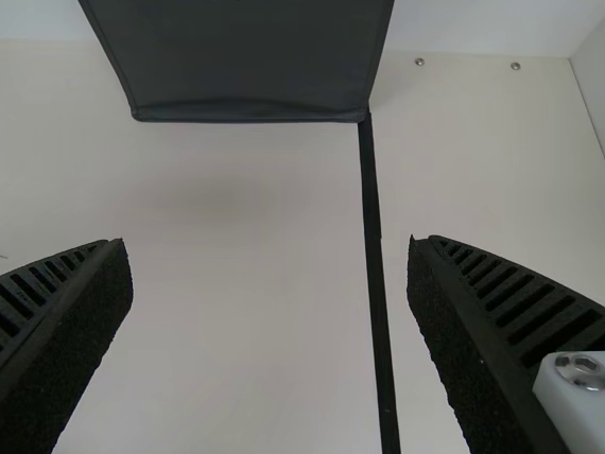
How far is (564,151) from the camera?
53.6 cm

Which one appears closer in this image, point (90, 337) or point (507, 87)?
point (90, 337)

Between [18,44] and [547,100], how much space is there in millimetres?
737

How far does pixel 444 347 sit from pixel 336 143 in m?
0.45

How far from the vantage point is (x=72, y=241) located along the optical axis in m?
0.45

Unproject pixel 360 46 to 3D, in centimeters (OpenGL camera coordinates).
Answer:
(5.9, 18.6, -42.5)

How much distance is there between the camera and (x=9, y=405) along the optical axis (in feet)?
0.21

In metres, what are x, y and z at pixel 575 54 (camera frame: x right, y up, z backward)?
(0.393, 0.248, -0.593)

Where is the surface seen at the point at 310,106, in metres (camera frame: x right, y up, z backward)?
(0.010, 0.148, -0.511)

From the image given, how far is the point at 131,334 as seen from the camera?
41.5cm

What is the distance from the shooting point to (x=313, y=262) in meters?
0.46

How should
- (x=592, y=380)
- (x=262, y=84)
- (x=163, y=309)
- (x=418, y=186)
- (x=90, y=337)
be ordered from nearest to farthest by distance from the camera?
1. (x=592, y=380)
2. (x=90, y=337)
3. (x=163, y=309)
4. (x=262, y=84)
5. (x=418, y=186)

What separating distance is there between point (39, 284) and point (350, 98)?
461 mm

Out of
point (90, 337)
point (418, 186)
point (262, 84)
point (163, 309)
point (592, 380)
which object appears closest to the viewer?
point (592, 380)

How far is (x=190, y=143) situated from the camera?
1.680ft

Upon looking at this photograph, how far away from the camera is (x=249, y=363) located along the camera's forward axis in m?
0.41

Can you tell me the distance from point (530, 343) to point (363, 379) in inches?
14.12

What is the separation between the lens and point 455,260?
4.00 inches

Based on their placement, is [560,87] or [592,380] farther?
[560,87]

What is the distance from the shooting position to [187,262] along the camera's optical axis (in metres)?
0.45

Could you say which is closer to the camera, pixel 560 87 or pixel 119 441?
pixel 119 441

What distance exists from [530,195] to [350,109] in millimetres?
243

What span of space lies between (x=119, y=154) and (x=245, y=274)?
220 mm
